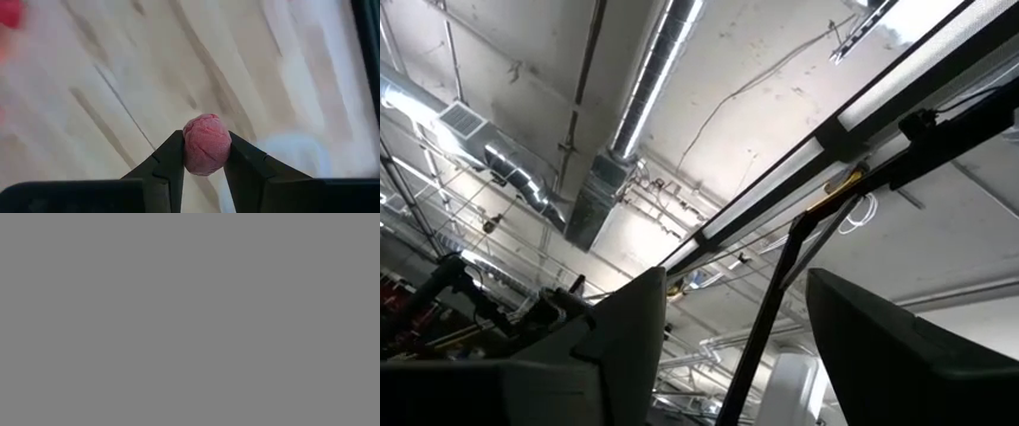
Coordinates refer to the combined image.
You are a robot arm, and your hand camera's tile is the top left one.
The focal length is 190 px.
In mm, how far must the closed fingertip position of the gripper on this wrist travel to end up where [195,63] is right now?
175

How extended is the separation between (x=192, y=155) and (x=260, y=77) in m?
0.235

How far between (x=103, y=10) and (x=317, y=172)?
43.4 centimetres

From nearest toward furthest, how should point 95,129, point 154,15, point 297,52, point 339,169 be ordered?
1. point 154,15
2. point 95,129
3. point 297,52
4. point 339,169

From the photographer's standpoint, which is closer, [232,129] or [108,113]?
[108,113]

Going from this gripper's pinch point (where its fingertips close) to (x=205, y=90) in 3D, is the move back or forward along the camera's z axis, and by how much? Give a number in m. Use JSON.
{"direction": "forward", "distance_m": 0.168}

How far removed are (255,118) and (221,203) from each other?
160mm

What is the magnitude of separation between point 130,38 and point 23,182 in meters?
0.244

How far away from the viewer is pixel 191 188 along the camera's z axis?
313mm

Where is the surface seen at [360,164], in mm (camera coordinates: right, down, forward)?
(332, 112, 370)

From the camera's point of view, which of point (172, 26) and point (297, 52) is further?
point (297, 52)

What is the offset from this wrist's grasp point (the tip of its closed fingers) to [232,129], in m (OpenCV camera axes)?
(0.056, 0.017, 0.192)

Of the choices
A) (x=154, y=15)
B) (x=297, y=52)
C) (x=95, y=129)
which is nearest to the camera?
(x=154, y=15)

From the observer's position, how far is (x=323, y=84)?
310 millimetres

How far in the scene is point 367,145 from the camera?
1.185ft

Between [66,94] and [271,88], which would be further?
[271,88]

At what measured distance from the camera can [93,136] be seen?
26.4 cm

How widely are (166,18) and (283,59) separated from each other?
0.590 feet

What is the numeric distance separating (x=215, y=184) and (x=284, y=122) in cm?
15.2

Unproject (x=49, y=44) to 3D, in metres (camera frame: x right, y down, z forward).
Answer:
(-0.167, -0.076, 0.228)

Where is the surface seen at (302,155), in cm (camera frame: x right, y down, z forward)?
(19.8, 8.5, 33.8)

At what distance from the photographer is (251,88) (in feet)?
0.949

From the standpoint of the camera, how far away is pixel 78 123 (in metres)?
0.256

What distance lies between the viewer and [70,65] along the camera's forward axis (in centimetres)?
23.7

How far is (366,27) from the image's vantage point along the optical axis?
0.955 ft

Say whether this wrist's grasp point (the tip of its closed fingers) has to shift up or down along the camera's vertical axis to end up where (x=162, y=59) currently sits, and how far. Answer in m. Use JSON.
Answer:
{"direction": "up", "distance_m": 0.081}

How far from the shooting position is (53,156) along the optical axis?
0.260 m
